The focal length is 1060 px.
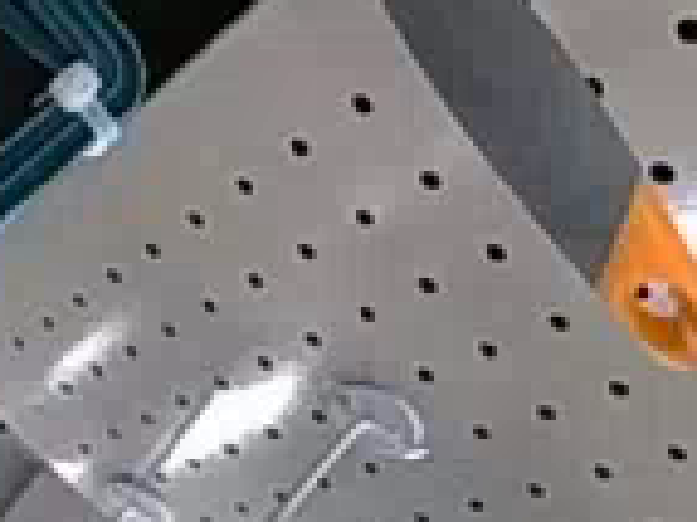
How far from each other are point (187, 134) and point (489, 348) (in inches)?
4.74

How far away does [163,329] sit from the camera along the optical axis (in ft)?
1.32

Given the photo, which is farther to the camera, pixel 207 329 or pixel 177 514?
pixel 177 514

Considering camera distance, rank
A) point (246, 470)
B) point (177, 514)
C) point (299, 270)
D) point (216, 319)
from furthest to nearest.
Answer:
point (177, 514)
point (246, 470)
point (216, 319)
point (299, 270)

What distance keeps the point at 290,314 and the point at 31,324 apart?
0.428 feet

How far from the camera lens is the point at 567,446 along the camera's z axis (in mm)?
353

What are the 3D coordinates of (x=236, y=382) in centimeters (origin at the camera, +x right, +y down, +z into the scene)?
(-4.3, 4.6, 40.3)

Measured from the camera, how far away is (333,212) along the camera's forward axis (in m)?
0.34

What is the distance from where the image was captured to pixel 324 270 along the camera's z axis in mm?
349

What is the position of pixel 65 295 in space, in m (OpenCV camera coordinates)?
(-0.111, 0.013, 0.415)

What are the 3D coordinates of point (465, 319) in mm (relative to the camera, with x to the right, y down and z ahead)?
(37, 18, 337)

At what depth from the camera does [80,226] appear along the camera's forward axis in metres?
0.39

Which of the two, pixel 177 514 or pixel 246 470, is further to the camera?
pixel 177 514

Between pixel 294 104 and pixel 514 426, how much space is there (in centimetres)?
13.1

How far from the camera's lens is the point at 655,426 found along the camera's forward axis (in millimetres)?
333

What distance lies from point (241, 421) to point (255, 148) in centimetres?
12.9

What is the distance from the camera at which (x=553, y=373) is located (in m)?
0.34

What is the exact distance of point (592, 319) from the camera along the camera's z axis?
31.6 centimetres

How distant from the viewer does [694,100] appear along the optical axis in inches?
10.35

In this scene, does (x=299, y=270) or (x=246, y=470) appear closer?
(x=299, y=270)

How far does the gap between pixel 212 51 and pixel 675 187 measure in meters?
0.14

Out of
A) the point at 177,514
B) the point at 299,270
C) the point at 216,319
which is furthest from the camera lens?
the point at 177,514

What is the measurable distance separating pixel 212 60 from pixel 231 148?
3.0cm
